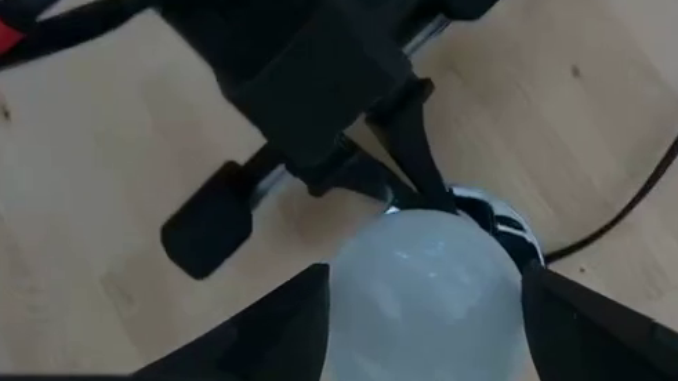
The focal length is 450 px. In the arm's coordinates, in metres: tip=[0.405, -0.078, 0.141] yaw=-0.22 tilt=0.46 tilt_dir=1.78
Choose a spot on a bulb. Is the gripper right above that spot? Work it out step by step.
Bulb: at (420, 315)
Going straight down, the gripper lands at: (425, 276)
Gap right in the picture ~ 0.000 m
Gap up in the picture ~ -0.008 m
Picture right, in the arm's axes = (cos(yaw), sin(yaw)) = (cos(-0.22), sin(-0.22)) = (0.976, -0.218)
Picture up, in the arm's axes = (-sin(yaw), cos(yaw)) = (0.218, 0.976)
Move = gap right * picture right + gap up * picture up = 0.000 * (0.976, -0.218) + (-0.008) * (0.218, 0.976) = (-0.002, -0.008) m
Target = tip + move = (0.405, -0.078) + (-0.002, -0.008) = (0.403, -0.086) m
Distance to move = sqrt((-0.002)**2 + (-0.008)**2) = 0.008 m
Lined up (within 0.02 m)? 0.008 < 0.02, so yes
